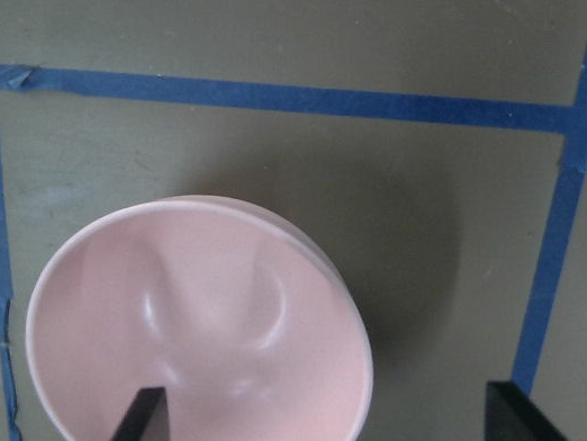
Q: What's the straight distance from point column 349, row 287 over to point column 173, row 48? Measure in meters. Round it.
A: About 0.12 m.
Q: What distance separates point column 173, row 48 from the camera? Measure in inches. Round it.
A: About 8 in.
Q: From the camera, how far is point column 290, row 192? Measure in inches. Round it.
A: About 8 in.
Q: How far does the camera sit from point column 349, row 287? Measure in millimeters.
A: About 221 mm.
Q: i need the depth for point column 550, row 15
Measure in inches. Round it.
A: About 7 in.
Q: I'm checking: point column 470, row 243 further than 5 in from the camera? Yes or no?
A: Yes.
